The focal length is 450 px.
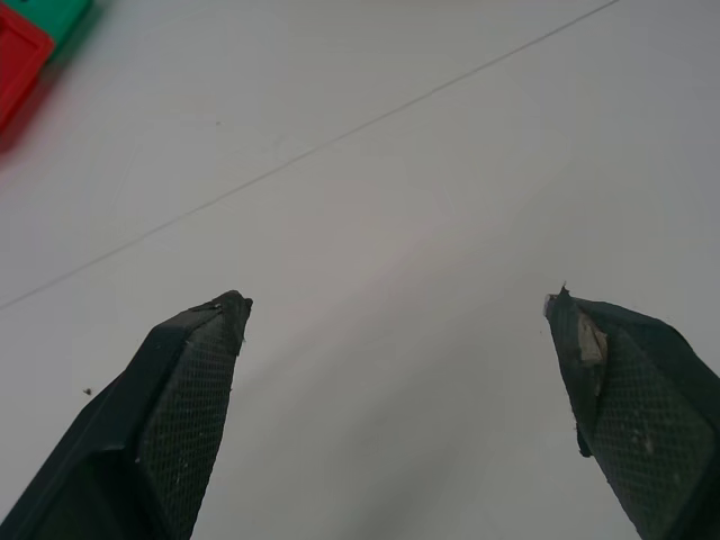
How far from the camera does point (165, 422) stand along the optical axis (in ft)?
0.210

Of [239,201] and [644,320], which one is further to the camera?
[239,201]

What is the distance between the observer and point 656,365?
0.066m

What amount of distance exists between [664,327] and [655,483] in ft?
0.080

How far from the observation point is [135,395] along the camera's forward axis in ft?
0.204

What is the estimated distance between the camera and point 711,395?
0.200 ft

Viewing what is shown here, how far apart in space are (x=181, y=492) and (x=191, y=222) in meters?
0.215

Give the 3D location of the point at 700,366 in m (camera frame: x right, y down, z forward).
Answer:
(0.051, 0.014, 0.066)

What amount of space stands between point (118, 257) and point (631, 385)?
0.261 m

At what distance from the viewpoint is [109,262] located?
0.254 m

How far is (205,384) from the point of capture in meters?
0.079

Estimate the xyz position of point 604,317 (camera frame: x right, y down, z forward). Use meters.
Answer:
(0.043, 0.008, 0.078)

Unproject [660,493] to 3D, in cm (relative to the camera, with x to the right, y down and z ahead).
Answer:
(4.4, 3.3, 6.5)

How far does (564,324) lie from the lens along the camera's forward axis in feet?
0.296

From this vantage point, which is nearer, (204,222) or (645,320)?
(645,320)

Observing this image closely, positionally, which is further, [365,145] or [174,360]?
[365,145]

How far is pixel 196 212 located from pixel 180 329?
0.205 m

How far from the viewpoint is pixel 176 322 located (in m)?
0.079

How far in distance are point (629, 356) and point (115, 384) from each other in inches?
3.15

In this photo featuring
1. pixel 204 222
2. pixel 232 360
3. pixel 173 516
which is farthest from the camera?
pixel 204 222

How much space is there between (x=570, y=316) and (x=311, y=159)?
8.55 inches

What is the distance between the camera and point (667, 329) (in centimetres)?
7.2

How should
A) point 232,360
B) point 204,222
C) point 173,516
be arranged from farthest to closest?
point 204,222
point 232,360
point 173,516
